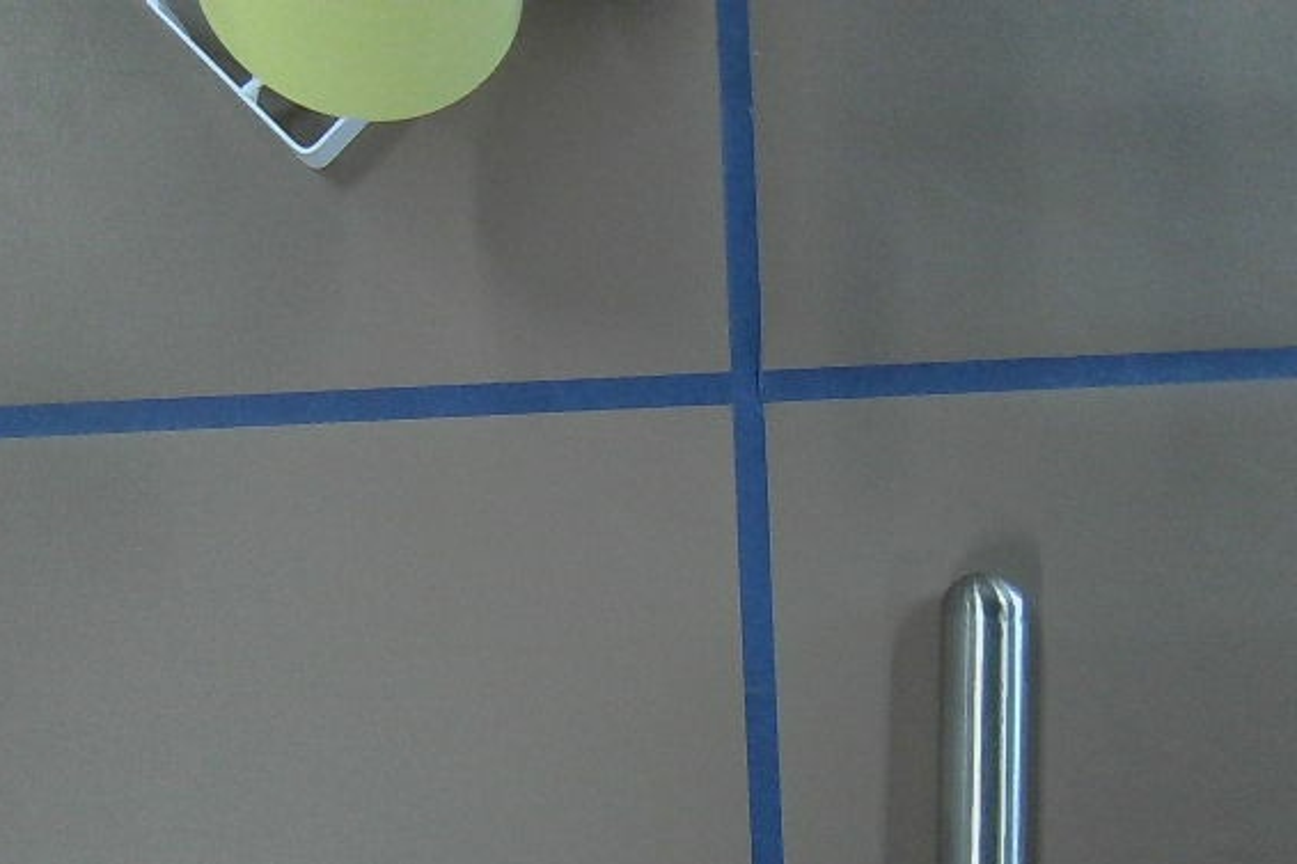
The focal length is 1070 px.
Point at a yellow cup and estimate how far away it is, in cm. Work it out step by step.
Position in the image: (351, 58)
Endpoints: (239, 60), (500, 60)
Apparent size = 500 − 239 = 261 px
True size ≈ 5.7 cm
Depth = focal length × true size ÷ apparent size = 1070 × 5.7 ÷ 261 = 23.4 cm
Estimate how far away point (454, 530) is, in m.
0.33
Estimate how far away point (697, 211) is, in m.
0.33
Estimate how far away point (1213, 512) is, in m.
0.33
